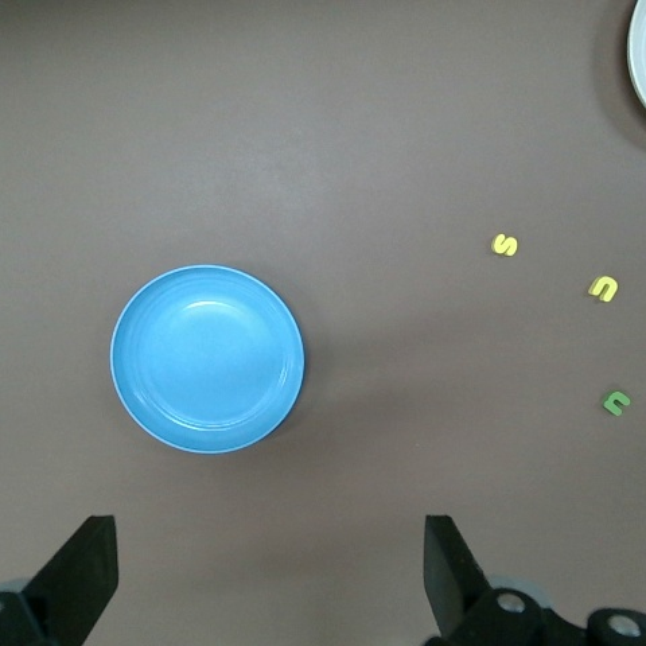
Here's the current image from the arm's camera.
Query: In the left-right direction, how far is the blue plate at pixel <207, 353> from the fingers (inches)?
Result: left 3.7
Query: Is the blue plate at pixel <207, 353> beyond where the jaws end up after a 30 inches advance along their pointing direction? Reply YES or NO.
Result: NO
